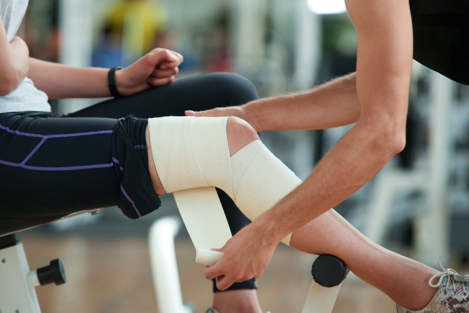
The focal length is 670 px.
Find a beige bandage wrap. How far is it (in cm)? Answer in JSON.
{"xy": [214, 167], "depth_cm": 104.5}
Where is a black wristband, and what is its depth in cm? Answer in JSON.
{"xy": [113, 82], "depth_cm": 129.2}
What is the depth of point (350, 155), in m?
0.989
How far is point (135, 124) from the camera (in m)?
1.070
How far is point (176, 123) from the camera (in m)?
1.061
